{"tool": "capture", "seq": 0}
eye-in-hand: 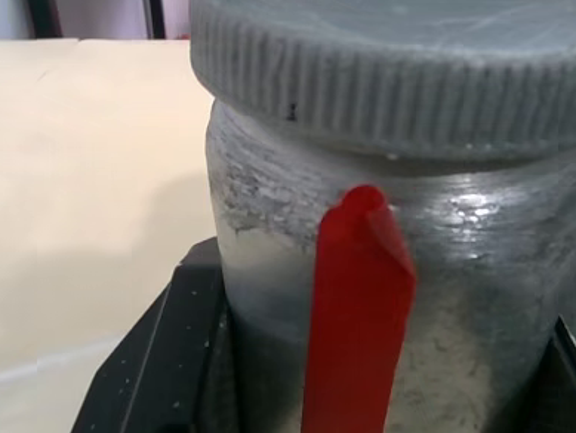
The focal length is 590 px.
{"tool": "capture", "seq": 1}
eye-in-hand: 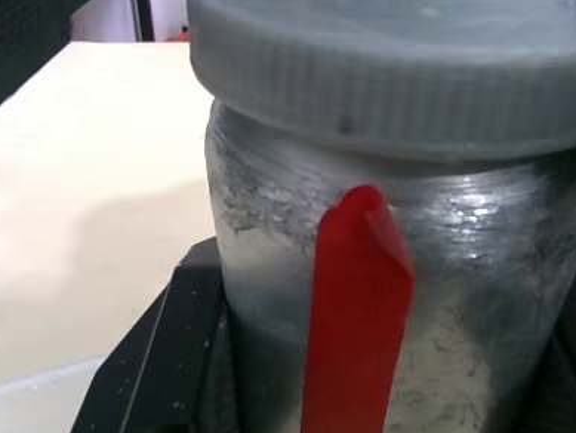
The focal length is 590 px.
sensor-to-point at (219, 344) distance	69 millimetres.
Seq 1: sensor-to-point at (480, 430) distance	68 millimetres.
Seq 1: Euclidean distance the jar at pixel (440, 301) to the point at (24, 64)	52 millimetres.
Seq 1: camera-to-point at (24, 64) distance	67 millimetres.
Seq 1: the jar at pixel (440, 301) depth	57 millimetres.
